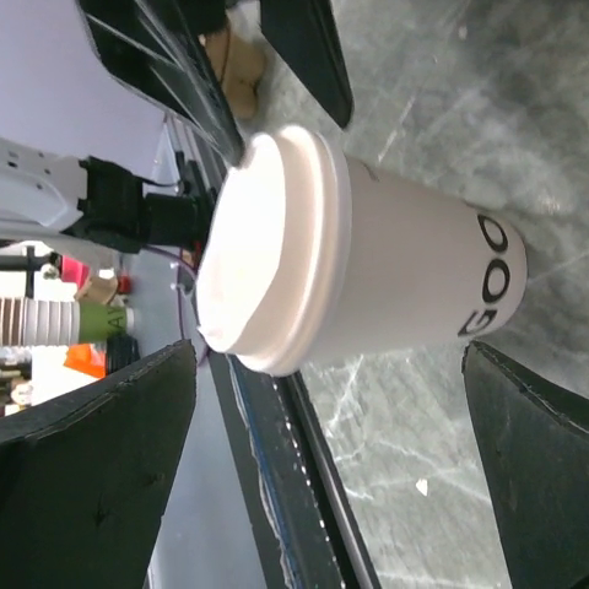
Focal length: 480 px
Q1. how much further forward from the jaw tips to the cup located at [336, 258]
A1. 1.9 centimeters.

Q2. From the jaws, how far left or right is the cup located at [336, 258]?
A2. 0.2 centimeters right.

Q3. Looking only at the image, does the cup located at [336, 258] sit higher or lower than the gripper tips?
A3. Higher.

